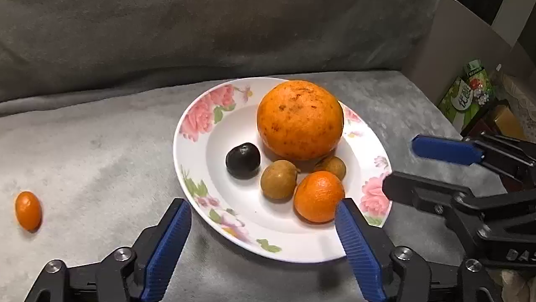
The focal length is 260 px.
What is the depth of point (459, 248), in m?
0.180
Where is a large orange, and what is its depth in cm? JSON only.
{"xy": [299, 118], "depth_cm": 18.4}
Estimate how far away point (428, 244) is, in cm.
18.2
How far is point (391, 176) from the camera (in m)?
0.131
